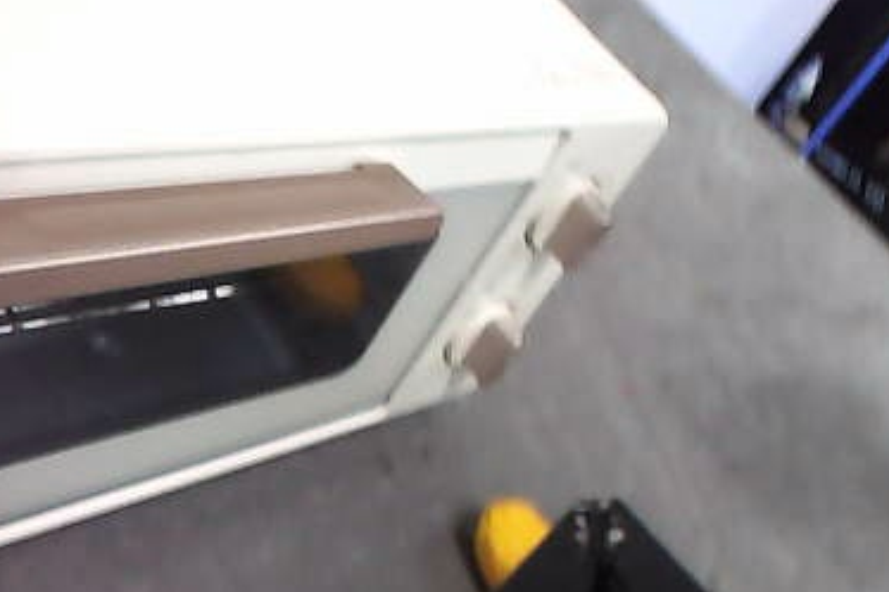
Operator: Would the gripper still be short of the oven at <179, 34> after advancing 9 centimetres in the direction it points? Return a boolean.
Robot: true
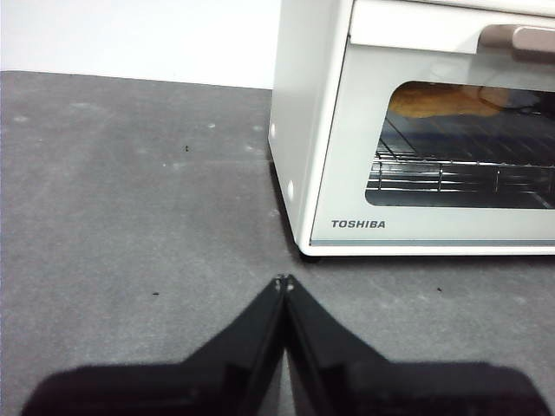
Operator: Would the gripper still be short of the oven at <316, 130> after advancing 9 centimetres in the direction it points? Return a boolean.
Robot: true
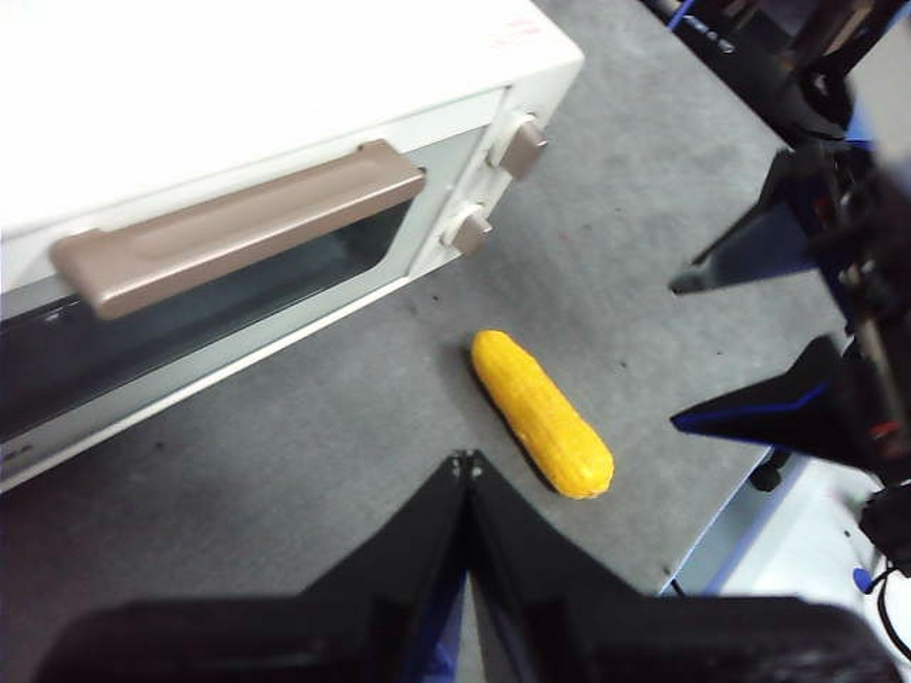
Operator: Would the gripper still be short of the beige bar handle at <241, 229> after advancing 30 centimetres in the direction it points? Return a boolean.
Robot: false
